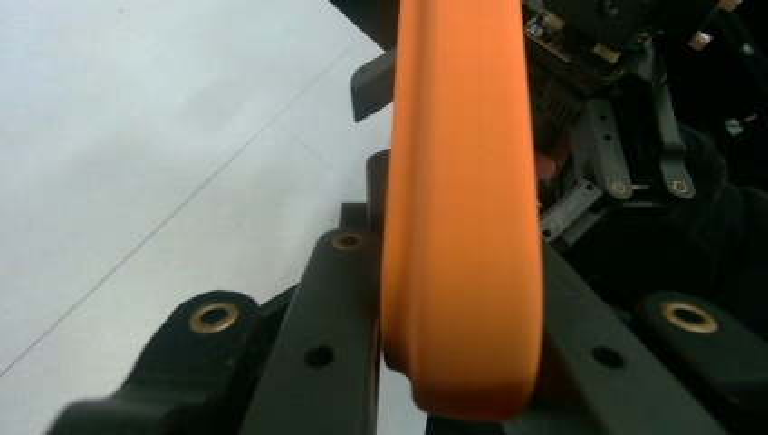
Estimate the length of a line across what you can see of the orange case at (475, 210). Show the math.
Real size ≈ 2.3 cm
Edge pixels: (388, 210), (537, 210)
Apparent size = 537 − 388 = 149 px
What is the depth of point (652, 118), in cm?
15.3
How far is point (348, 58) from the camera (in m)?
0.434
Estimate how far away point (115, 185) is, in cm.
20.9
